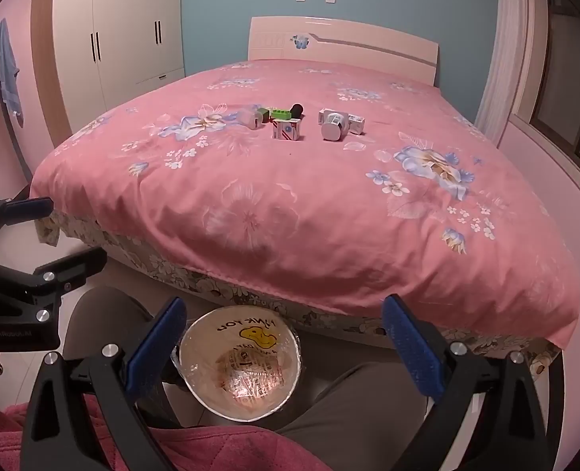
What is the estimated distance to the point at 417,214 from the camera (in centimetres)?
35.3

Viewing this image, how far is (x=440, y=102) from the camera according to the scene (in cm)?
119.6

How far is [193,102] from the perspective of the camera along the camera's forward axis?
75.2cm

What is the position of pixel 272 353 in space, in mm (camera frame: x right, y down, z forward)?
(-45, 321, 607)

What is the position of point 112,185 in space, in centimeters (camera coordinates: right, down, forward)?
(-36.3, -10.1, 39.8)

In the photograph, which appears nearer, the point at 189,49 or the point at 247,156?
the point at 247,156

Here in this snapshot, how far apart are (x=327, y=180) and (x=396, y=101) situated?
2.894 ft

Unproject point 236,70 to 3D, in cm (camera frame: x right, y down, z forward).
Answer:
(-37.0, -117.1, 141.6)

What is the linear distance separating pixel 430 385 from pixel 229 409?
513 mm

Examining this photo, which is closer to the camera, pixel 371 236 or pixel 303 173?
pixel 371 236

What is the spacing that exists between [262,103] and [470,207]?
68.0cm

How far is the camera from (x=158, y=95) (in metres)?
0.891

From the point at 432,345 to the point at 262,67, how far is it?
76.27 inches

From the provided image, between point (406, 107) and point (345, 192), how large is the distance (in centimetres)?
82.8

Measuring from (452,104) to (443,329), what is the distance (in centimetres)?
230.2

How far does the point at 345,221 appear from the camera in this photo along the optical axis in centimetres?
34.6

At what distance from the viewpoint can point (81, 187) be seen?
1.349 feet

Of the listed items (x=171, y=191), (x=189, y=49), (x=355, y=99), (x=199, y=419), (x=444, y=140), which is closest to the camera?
(x=171, y=191)

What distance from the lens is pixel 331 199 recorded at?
0.361 metres

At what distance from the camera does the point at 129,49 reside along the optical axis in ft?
4.435

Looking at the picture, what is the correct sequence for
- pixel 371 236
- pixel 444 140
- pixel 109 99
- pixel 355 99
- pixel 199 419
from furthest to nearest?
pixel 109 99 > pixel 355 99 > pixel 444 140 > pixel 199 419 > pixel 371 236

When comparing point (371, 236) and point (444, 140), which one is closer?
point (371, 236)

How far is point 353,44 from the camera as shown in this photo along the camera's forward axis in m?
1.618
